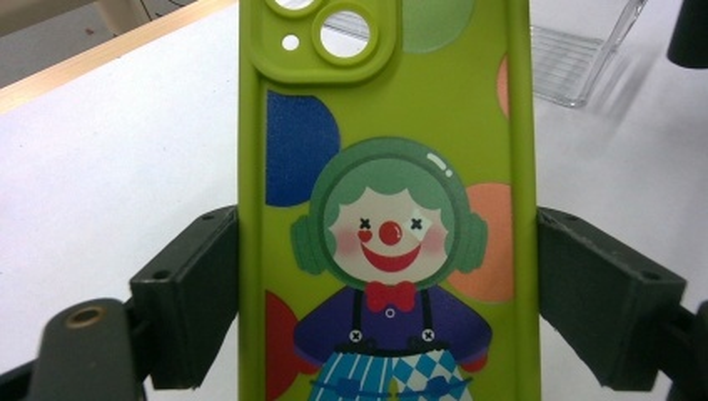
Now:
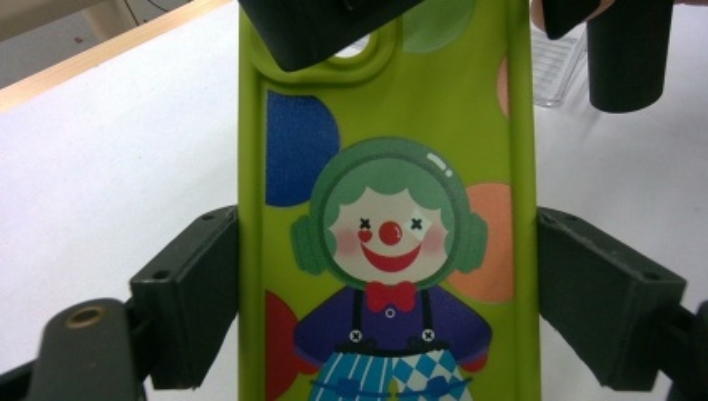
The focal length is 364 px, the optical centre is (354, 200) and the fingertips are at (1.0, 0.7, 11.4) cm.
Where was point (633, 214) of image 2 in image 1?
[660, 216]
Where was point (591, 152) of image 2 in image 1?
[617, 154]
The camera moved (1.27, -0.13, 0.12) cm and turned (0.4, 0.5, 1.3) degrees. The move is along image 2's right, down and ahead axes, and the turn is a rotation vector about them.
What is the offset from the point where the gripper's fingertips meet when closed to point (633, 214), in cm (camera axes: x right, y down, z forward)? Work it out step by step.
In image 1: (660, 216)
Lens distortion: small
Without the rotation = (660, 216) rotated by (-0.4, -0.5, -1.3) degrees = (655, 212)
Parallax in x = 655 − 633 = 22 px
Pixels from centre = 655 − 354 = 301 px
Depth = (focal length × move right − pixels from centre × move ahead) / parallax = (364 × 1.27 − 301 × 0.12) / 22 = (462.28 − 36.12) / 22 = 426.16 / 22 = 19.4 cm
Right of the camera ≈ 15.1 cm
Down from the camera ≈ 0.7 cm
From the fingertips = (right, down, depth) − fingertips = (15.1, 0.7, 19.4) − (1.0, 0.7, 11.4) = (14.1, 0.0, 8.0) cm
If I closed now, would that point be between the fingertips? no
